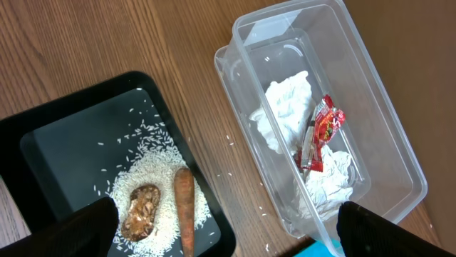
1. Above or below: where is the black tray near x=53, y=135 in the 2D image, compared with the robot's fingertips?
Above
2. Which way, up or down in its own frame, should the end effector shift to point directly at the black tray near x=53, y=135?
Down
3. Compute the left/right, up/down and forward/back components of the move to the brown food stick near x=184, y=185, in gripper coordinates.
Left: 5.7 centimeters, down: 12.3 centimeters, forward: 16.4 centimeters
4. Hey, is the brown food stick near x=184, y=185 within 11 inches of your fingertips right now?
Yes
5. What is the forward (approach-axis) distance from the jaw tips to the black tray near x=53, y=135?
18.2 centimeters
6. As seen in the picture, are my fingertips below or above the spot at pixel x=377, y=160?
Below
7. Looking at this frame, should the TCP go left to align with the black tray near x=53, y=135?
Yes
